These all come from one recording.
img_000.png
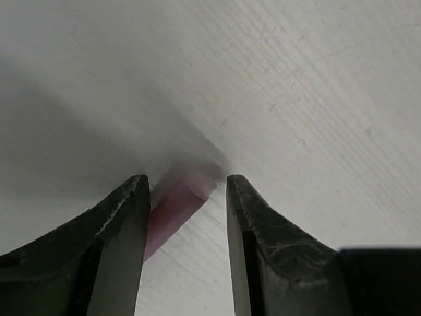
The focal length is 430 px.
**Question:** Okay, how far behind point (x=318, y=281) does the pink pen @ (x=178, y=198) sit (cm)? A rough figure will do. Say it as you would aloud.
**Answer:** Ten centimetres.

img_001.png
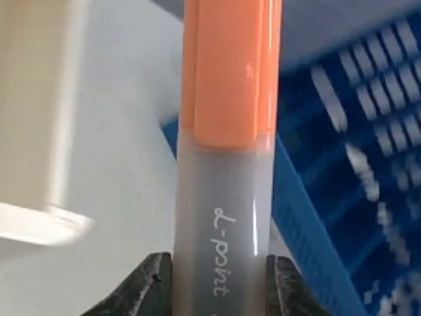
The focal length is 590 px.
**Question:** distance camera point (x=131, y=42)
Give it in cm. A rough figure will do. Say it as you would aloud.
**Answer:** Sixty-six centimetres.

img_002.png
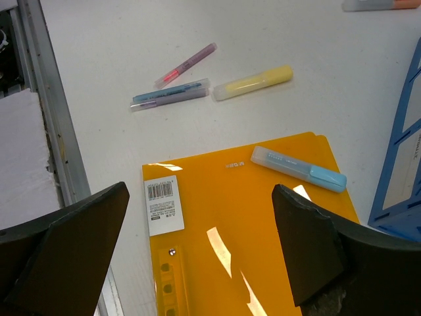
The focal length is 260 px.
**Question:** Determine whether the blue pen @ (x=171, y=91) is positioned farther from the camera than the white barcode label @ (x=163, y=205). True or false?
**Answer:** True.

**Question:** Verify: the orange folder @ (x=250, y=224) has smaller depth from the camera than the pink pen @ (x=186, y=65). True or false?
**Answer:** True.

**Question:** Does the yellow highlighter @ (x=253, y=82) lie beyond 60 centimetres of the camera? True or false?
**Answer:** False.

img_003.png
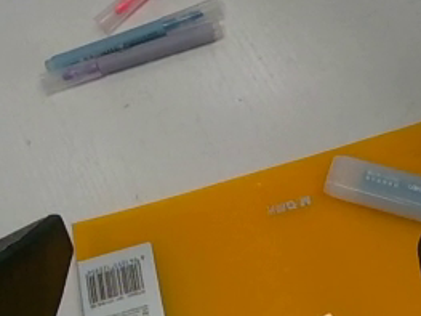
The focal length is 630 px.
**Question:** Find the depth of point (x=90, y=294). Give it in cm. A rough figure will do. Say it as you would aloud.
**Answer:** Thirty-four centimetres.

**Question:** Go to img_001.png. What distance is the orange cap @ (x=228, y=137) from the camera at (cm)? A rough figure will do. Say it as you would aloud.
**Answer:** Thirteen centimetres.

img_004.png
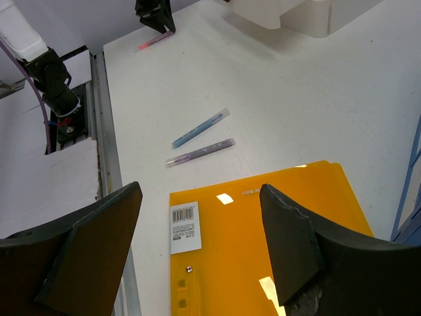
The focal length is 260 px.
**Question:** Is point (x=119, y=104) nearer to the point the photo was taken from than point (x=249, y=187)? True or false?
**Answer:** False.

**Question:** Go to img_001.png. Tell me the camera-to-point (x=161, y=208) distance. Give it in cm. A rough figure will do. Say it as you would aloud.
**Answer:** Sixty-one centimetres.

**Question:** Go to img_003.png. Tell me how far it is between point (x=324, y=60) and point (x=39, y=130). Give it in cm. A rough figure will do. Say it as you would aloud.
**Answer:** Eighteen centimetres.

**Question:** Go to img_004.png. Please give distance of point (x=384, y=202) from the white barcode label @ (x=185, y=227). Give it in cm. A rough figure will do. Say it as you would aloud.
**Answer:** Twenty-five centimetres.

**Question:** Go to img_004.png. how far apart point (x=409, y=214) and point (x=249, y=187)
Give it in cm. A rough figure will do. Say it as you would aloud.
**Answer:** Nineteen centimetres.

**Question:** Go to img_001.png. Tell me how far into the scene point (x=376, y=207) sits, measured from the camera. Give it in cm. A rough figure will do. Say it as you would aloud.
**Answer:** Seventy-one centimetres.

